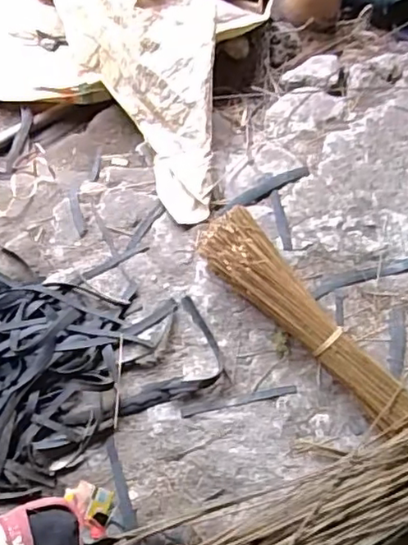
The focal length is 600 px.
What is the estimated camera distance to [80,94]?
2.977 feet

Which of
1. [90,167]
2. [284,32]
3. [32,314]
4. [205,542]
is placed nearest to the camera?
[205,542]

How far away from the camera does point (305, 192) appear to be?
838 millimetres

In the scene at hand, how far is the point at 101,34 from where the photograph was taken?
86.0cm

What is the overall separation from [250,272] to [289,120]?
280mm

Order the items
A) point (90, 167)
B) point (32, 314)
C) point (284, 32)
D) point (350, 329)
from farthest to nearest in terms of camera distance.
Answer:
point (284, 32) → point (90, 167) → point (350, 329) → point (32, 314)

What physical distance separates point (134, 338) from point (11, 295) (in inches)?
6.35

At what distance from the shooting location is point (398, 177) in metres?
0.869

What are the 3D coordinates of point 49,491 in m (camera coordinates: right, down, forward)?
(-0.175, 0.247, 0.645)

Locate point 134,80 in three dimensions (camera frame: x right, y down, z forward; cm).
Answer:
(-10.0, -26.3, 83.3)

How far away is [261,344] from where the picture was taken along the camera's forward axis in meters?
0.750

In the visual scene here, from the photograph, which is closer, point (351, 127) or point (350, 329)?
point (350, 329)

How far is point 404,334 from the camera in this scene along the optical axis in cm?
78.8

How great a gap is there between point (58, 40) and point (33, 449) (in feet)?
2.275

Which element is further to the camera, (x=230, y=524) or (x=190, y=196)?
(x=190, y=196)

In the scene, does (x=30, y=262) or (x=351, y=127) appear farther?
(x=351, y=127)

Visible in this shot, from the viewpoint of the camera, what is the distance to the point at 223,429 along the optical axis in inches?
27.86

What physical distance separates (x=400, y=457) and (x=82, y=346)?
0.383 meters

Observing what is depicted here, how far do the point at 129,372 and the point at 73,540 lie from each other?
19.8 cm

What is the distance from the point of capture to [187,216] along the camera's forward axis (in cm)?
80.2

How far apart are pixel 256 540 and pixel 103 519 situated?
16.8cm

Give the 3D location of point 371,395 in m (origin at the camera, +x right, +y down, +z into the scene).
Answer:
(0.189, 0.143, 0.705)

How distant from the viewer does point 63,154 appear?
2.860 feet
